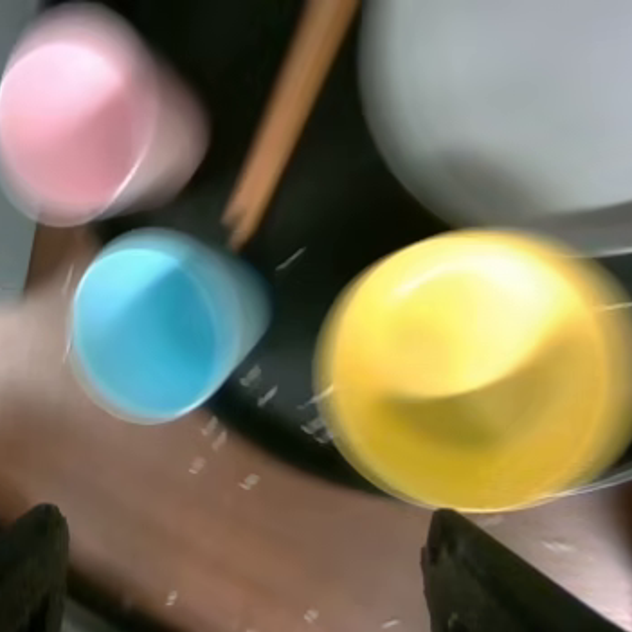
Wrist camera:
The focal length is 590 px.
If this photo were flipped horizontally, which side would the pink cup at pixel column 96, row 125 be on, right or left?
right
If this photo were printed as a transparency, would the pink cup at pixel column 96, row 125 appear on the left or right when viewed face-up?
left
